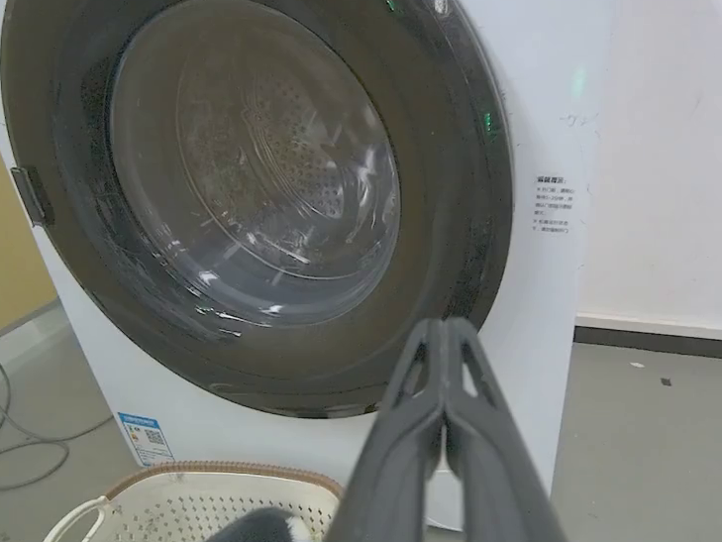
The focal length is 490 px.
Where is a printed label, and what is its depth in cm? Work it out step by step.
Position in the image: (553, 194)
Endpoints: (550, 233), (556, 176)
Size in pixels = √((556 - 550)² + (233 - 176)²) = 57 px
True size ≈ 4.7 cm
Distance from the camera = focal length × true size / size in pixels = 490 × 4.7 / 57 = 40.4 cm
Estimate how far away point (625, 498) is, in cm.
73.3
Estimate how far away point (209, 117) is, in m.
0.479
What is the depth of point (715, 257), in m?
0.913
